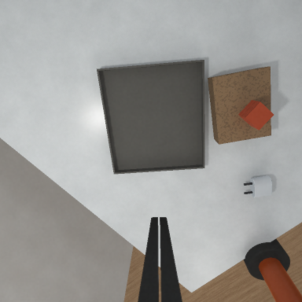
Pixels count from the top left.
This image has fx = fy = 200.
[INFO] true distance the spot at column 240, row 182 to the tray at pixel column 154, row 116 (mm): 209
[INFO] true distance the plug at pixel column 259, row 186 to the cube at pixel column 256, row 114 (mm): 151
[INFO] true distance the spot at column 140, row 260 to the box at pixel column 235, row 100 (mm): 1577
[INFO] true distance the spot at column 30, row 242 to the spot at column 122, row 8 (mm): 625
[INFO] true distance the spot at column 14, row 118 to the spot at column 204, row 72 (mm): 335
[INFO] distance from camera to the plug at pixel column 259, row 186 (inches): 14.5
